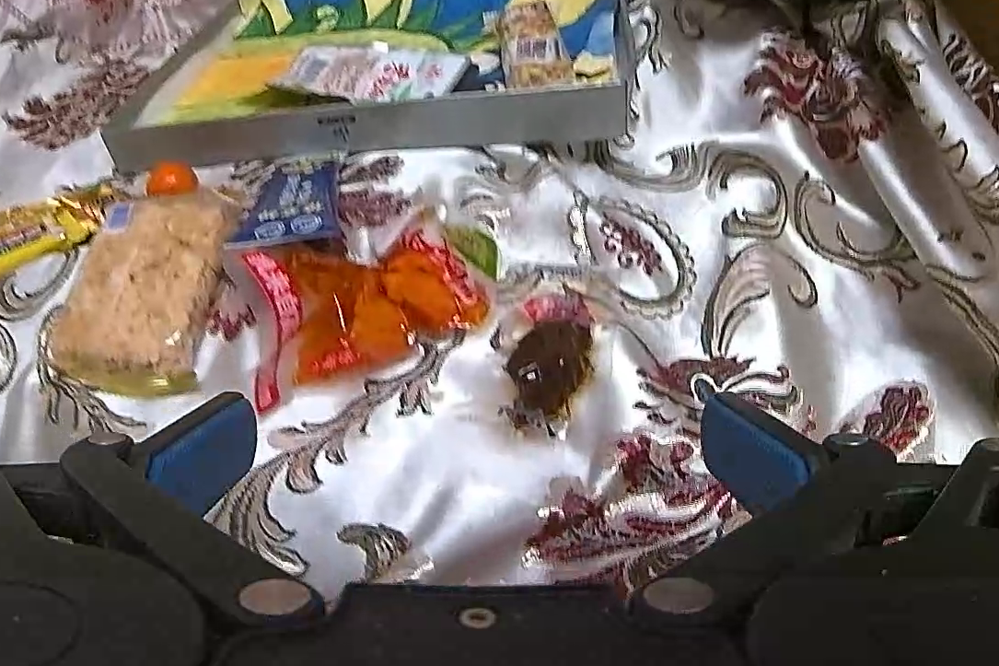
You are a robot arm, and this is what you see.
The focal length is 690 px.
Where would you grab the blue packet near 294,206, its left or right side, to pull it in toward the middle of the image?
right
Someone told to hand over the right one of the blue packet near 294,206 and the dark brown snack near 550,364, as seen in this photo, gives the blue packet near 294,206. Was that wrong?
yes
Viewed upside down, would the blue packet near 294,206 look lower in the photo than the dark brown snack?
yes
